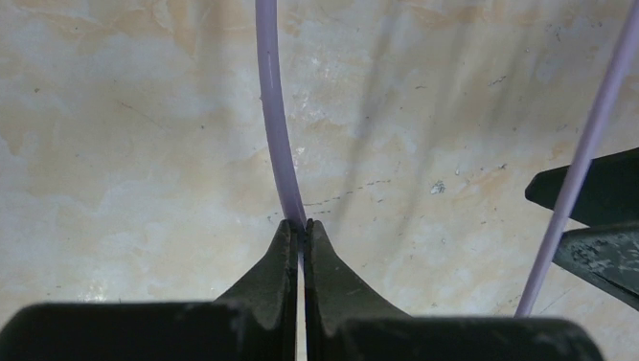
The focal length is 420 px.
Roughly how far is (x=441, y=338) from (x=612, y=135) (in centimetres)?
29.7

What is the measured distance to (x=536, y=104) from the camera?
0.772 feet

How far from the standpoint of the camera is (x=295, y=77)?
0.182m

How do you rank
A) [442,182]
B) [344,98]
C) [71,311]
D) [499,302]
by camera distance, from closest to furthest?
[71,311] → [344,98] → [442,182] → [499,302]

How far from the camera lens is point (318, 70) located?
0.603 ft

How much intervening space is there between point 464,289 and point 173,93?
0.224 m

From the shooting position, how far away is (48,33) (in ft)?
0.471

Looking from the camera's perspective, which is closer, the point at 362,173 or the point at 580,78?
the point at 362,173

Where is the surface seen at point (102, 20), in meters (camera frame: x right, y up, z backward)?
(-0.080, 0.059, -0.148)

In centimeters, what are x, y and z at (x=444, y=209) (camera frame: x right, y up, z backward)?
(7.3, -1.7, -24.6)

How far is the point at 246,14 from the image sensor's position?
0.539 feet

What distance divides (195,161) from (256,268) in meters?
0.098

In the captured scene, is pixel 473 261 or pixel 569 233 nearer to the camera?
pixel 569 233

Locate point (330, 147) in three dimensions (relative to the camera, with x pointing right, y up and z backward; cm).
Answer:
(0.5, 1.6, -20.3)

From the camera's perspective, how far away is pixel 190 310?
3.3cm

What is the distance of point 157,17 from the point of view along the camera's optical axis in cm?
15.3

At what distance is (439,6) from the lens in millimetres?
191

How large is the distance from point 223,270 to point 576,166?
17.4 cm

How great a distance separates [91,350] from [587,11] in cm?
26.6

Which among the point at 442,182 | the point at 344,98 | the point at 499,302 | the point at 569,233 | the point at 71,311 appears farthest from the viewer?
the point at 499,302

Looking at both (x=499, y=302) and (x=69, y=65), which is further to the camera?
(x=499, y=302)

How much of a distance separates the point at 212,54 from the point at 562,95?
0.643 feet

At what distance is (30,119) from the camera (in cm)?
15.3
